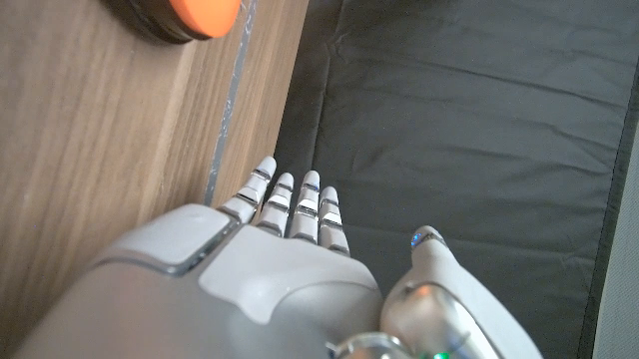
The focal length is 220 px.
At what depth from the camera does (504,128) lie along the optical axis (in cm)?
52.9

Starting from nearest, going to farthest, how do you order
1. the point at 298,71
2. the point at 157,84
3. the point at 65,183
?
the point at 65,183
the point at 157,84
the point at 298,71

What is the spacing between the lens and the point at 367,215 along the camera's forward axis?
50.5 centimetres

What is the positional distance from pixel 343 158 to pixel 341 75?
18.0 centimetres

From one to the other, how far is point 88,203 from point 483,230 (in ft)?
2.141

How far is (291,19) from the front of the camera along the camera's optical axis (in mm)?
391

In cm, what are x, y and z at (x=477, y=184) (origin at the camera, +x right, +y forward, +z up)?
(36.5, 52.4, 0.5)

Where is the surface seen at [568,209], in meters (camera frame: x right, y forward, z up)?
(0.599, 0.542, -0.051)

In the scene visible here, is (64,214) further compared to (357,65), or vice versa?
(357,65)

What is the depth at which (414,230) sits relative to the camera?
0.512 m

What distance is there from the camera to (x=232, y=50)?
21.4 cm

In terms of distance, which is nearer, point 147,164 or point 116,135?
point 116,135

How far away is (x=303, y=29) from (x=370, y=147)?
30.3cm

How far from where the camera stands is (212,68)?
0.616ft

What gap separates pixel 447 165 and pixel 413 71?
0.219 meters

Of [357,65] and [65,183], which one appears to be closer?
[65,183]

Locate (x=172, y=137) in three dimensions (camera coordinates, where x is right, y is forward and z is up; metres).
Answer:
(-0.107, 0.157, 0.033)

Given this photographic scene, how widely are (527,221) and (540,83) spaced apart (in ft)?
1.020

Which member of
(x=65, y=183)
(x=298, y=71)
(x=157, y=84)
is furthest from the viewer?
(x=298, y=71)

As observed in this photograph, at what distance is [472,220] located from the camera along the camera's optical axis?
0.523 meters

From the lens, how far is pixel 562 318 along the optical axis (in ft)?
1.779

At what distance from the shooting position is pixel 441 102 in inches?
20.53

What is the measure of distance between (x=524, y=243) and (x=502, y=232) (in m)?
0.062
